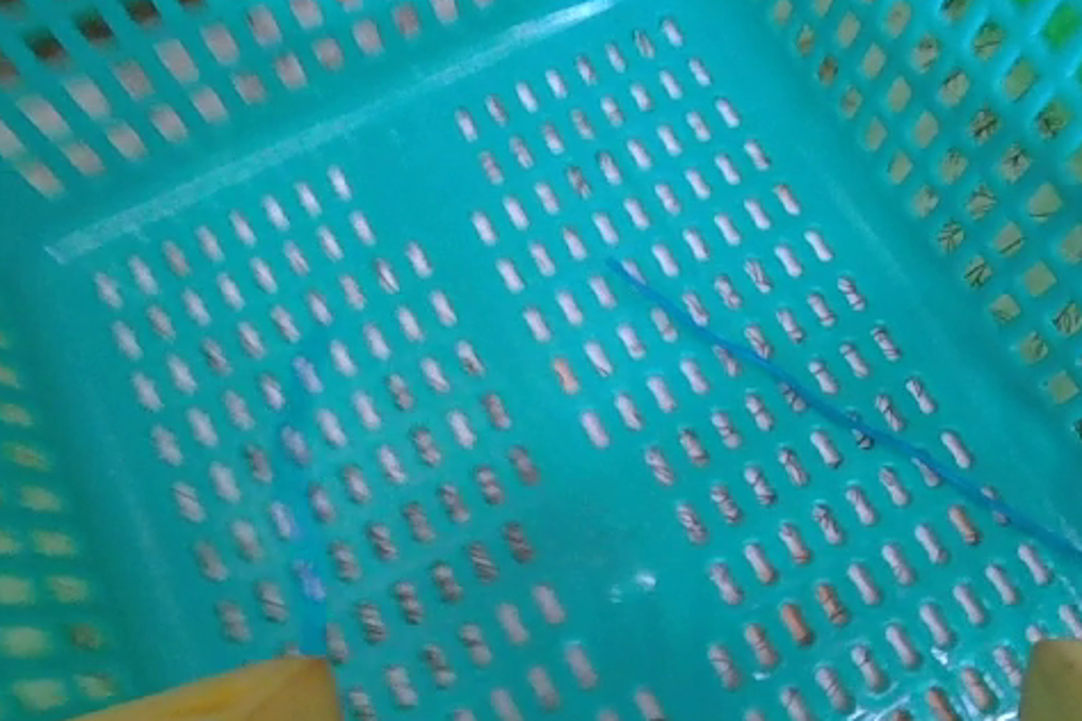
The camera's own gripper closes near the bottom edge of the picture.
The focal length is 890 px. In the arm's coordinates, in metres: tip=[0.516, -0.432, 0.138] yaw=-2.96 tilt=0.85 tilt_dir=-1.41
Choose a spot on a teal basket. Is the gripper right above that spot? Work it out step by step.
Teal basket: at (368, 149)
Spot straight below the gripper: (668, 717)
Gap right in the picture ≈ -0.076 m
Gap up in the picture ≈ 0.138 m
Picture right, in the arm's axes = (cos(yaw), sin(yaw)) = (cos(-2.96), sin(-2.96)) = (-0.984, -0.181)
Picture up, in the arm's axes = (-sin(yaw), cos(yaw)) = (0.181, -0.984)
Move = gap right × picture right + gap up × picture up = -0.076 × (-0.984, -0.181) + 0.138 × (0.181, -0.984) = (0.100, -0.122) m
Goal = tip + move = (0.516, -0.432) + (0.100, -0.122) = (0.616, -0.554) m
Distance to move = √(0.100² + (-0.122)²) = 0.158 m
Lined up (within 0.02 m)? 0.158 ≥ 0.02, so no
